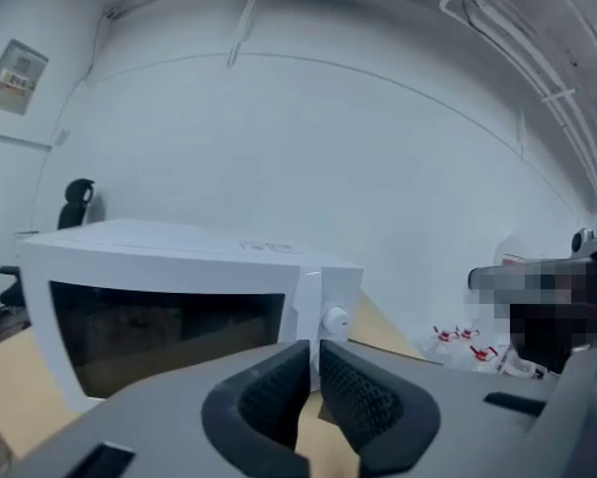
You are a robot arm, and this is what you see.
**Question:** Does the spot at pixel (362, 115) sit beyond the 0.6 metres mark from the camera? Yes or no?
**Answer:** Yes

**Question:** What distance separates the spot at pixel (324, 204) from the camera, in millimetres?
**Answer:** 1078 millimetres

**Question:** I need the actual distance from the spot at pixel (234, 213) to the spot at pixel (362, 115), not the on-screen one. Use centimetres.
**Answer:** 101.3 centimetres

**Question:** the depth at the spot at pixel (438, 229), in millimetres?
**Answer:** 1083 millimetres

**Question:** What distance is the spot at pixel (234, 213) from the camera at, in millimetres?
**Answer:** 1083 millimetres

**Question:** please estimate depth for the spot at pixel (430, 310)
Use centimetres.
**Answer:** 111.4 centimetres

